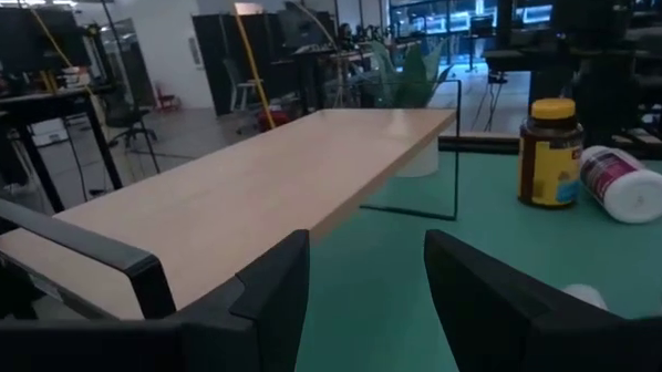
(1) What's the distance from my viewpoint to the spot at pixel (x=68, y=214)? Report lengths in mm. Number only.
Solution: 253
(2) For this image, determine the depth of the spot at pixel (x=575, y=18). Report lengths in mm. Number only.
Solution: 432
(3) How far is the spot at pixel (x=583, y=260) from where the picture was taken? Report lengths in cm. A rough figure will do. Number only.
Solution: 36
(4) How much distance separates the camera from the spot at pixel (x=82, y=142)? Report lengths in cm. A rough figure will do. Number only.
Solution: 370
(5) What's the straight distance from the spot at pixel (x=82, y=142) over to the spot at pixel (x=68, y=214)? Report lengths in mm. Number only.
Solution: 4220
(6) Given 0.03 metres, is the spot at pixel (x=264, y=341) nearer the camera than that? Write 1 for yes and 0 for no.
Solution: 0
